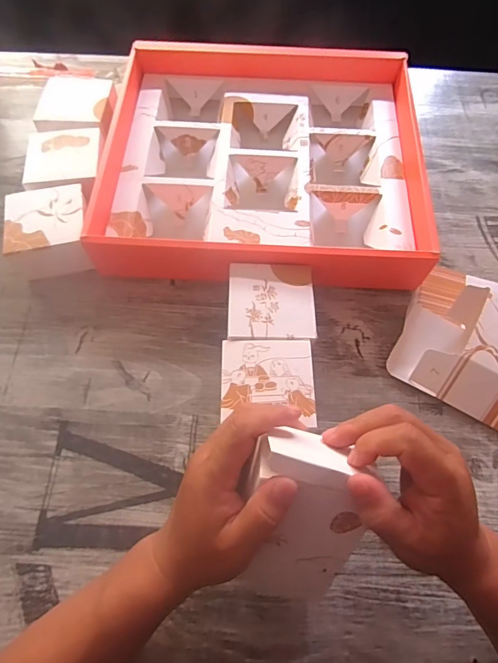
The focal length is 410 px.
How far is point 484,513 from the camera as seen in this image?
1.252 feet

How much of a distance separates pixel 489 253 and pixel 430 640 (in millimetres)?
417

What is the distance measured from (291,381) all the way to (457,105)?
522mm

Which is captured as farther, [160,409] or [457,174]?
[457,174]

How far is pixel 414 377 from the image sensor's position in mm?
425

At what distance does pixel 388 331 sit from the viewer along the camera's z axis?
457mm

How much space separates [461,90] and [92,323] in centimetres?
64.5

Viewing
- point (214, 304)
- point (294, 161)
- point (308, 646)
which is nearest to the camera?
point (308, 646)

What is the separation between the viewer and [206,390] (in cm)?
42.7

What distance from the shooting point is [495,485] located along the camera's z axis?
15.49 inches

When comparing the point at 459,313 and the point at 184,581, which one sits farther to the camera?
the point at 459,313

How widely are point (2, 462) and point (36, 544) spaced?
87 millimetres

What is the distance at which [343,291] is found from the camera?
0.475 meters

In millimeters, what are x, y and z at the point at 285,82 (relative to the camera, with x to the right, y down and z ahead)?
(51, -346, 565)

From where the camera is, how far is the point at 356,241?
1.653 feet

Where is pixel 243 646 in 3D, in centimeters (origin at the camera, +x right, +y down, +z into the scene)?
(-0.5, 26.2, 33.9)

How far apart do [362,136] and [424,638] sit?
21.42 inches

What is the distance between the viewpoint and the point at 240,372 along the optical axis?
0.381 m

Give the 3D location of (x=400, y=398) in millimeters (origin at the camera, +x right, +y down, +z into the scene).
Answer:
(159, 70, 426)

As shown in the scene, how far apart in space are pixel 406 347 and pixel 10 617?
0.439m

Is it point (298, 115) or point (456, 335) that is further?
point (298, 115)

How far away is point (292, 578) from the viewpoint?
326 mm

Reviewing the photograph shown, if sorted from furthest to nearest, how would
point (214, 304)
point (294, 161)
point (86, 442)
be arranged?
point (294, 161)
point (214, 304)
point (86, 442)
